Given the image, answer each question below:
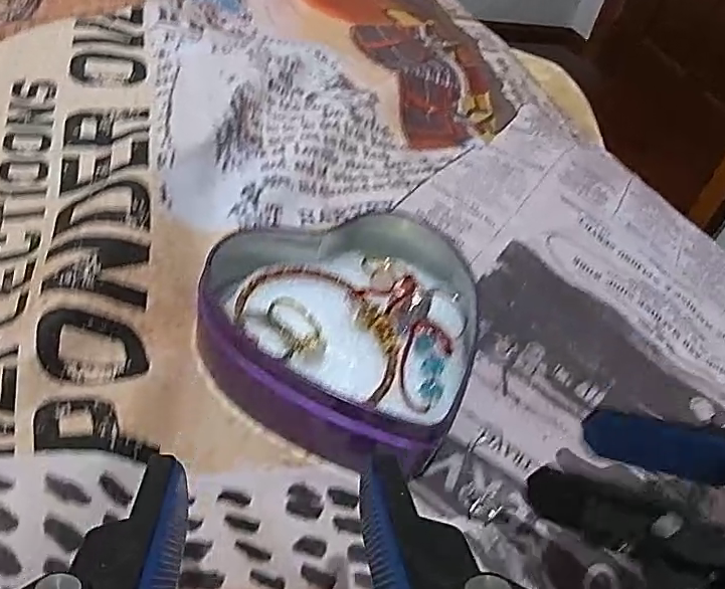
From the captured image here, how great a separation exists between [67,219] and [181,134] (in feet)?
0.236

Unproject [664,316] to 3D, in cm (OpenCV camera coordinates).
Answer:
(15.2, 0.9, 28.3)

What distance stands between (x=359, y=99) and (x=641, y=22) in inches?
76.76

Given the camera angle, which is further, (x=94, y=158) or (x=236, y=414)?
(x=94, y=158)

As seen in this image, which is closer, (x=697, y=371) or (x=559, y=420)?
(x=559, y=420)

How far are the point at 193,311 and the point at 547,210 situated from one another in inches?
7.62

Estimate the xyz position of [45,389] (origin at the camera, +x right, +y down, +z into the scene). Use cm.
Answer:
(-9.6, 2.9, 16.9)

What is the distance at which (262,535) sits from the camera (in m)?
0.171

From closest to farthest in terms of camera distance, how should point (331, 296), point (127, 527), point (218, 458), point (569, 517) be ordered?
point (127, 527)
point (569, 517)
point (218, 458)
point (331, 296)

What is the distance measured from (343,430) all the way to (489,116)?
297mm

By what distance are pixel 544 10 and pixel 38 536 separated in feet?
7.423

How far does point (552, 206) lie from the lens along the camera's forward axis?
1.057 ft

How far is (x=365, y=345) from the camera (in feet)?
0.694

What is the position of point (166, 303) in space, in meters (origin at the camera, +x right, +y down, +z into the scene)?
(-0.071, 0.003, 0.218)

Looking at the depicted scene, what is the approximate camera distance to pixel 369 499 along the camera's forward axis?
4.28 inches

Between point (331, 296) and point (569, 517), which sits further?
point (331, 296)

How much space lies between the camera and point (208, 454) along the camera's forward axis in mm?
188

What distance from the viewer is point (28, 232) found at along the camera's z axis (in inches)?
8.52

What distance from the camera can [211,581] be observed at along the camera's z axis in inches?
5.80

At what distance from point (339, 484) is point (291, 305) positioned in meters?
0.065

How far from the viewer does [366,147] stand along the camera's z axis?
0.333 metres

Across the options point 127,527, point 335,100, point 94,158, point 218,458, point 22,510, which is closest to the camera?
point 127,527

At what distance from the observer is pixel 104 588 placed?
74mm
